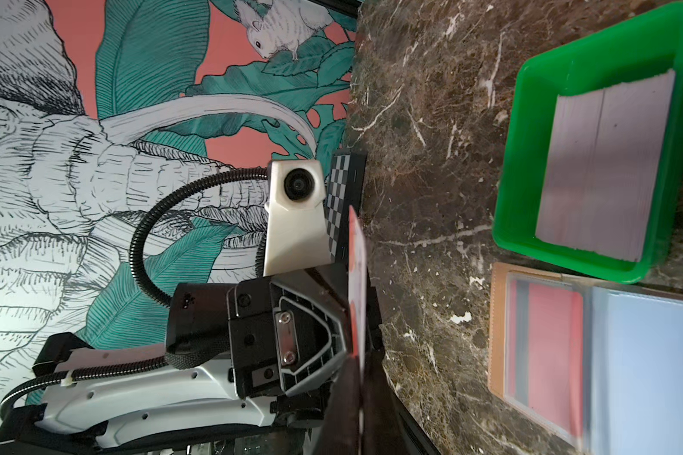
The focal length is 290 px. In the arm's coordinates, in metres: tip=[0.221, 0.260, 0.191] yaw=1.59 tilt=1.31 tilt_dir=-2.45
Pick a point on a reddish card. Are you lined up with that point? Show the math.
Reddish card: pixel (548, 340)
Where the gripper would land, going straight down: (654, 358)
Gap right in the image: about -0.056 m
Gap up in the image: about 0.007 m
Image right, in the arm's axes = (cos(yaw), sin(yaw)) = (cos(1.59), sin(1.59)) = (-0.019, 1.000)
Image up, in the arm's axes = (-sin(yaw), cos(yaw)) = (-1.000, -0.019)
Move = gap right * image right + gap up * image up = -0.056 * (-0.019, 1.000) + 0.007 * (-1.000, -0.019) = (-0.006, -0.056) m
Goal = tip + move = (0.221, 0.260) + (-0.006, -0.056) = (0.215, 0.204) m
Distance to move = sqrt((-0.006)^2 + (-0.056)^2) = 0.056 m
Lined up (within 0.02 m)? 0.056 >= 0.02, so no
